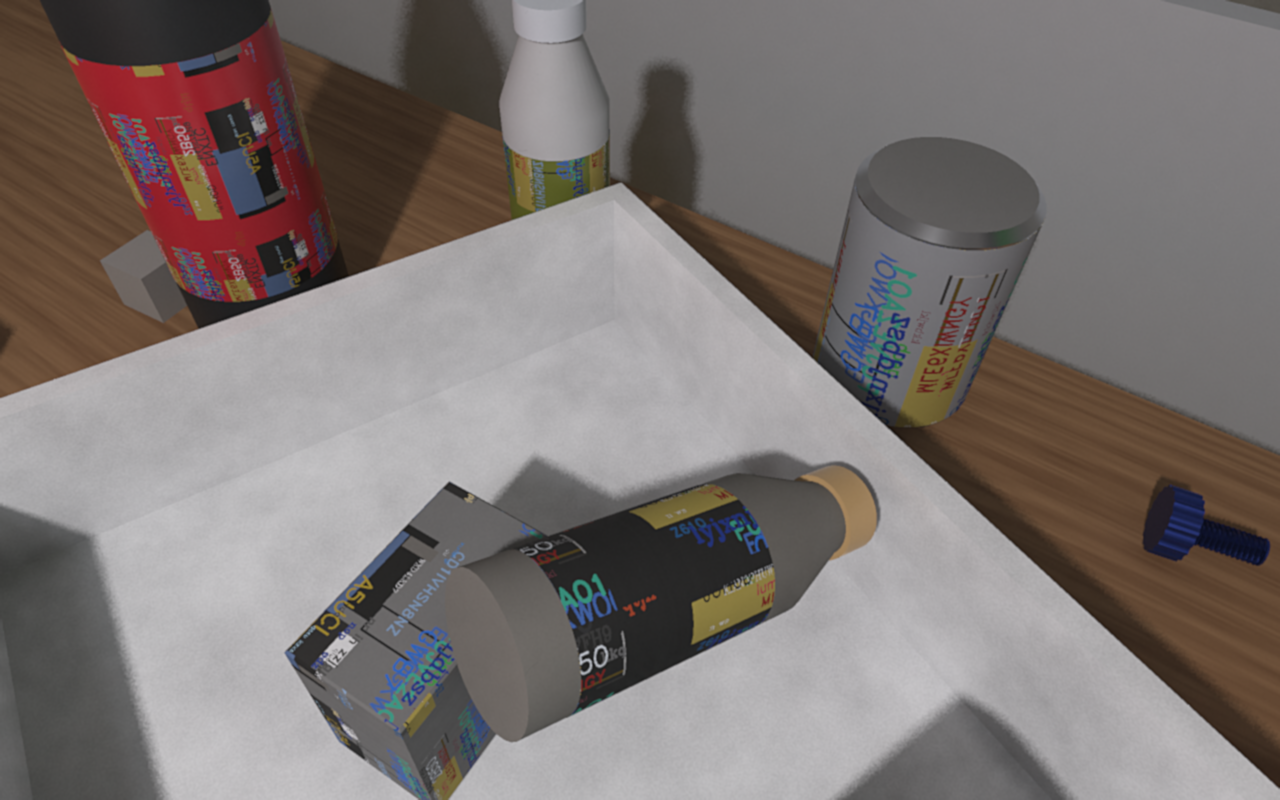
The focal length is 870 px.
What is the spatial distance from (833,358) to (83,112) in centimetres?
51.5

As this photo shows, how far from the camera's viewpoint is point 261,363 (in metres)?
0.339

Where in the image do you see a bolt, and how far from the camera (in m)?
[1188,528], 0.336 m

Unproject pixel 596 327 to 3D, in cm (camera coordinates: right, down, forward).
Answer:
(-2.2, -3.6, 43.6)

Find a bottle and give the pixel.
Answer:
(553, 109)

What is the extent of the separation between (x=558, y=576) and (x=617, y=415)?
0.180 metres

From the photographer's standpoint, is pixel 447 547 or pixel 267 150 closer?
pixel 447 547

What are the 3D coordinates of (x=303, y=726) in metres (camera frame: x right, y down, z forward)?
(-0.116, 0.112, 0.298)

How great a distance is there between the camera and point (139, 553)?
34.3 centimetres

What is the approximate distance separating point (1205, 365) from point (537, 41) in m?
0.443

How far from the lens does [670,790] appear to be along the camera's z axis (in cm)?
28.6

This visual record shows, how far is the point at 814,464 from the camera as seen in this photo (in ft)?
1.085

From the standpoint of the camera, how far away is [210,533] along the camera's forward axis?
0.349 meters

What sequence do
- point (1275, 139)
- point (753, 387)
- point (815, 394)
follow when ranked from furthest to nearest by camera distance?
1. point (1275, 139)
2. point (753, 387)
3. point (815, 394)

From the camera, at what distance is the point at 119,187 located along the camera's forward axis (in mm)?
514

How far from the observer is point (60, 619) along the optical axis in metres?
0.323

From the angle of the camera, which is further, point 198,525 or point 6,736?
point 198,525

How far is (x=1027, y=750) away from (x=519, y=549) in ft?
0.612

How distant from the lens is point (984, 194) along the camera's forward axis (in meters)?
0.335
